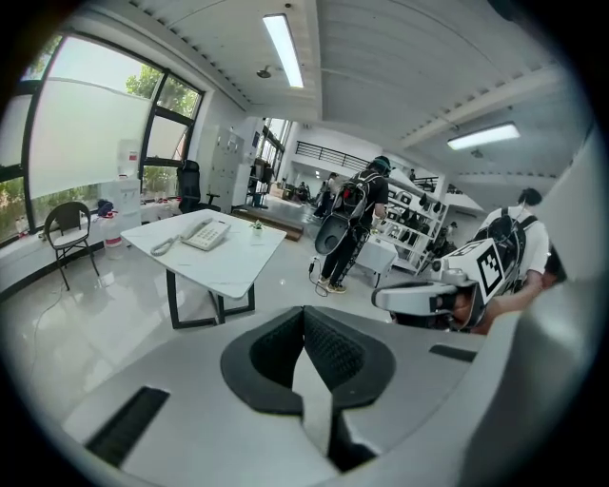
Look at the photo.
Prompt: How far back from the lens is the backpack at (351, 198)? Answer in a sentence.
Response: The z-distance from the camera to the backpack at (351, 198) is 1.30 meters.

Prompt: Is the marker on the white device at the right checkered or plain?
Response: Checkered

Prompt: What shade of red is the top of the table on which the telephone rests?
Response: White

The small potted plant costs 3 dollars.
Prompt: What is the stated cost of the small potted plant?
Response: The stated cost of the small potted plant is 3 dollars.

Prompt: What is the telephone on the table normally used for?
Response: It is normally used for making and receiving voice calls.

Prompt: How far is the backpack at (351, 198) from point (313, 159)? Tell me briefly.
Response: Straight-line distance, the backpack at (351, 198) to point (313, 159): 4.20 meters.

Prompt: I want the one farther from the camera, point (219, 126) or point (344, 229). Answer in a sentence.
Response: Given point (219, 126) and point (344, 229), the farther one from the lens is point (219, 126).

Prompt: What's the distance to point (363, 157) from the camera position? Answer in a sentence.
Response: In camera coordinates, point (363, 157) has a depth of 4.41 meters.

